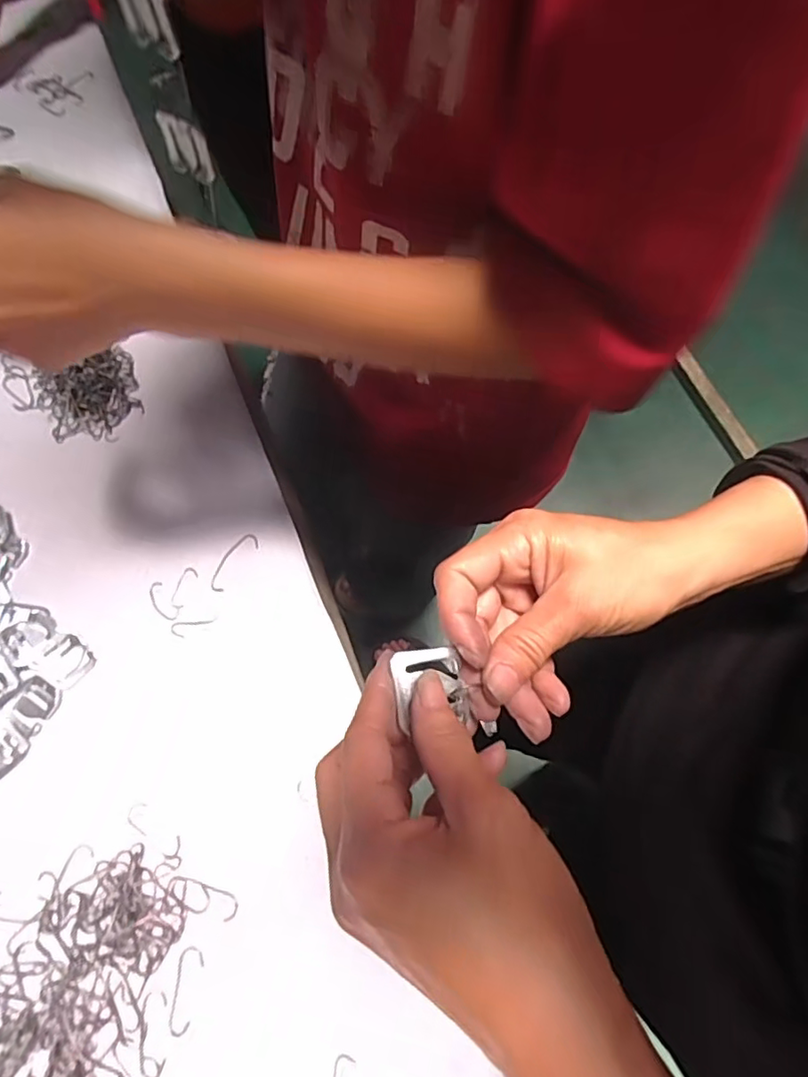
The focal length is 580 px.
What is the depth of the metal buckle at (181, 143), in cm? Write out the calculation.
Edge pixels: (156, 111), (210, 185)
Physical size ≈ 5.1 cm
Size in the image = √((210 − 156)² + (185 − 111)²) = 92 px
Depth = focal length × physical size / size in the image = 580 × 5.1 / 92 = 32.2 cm
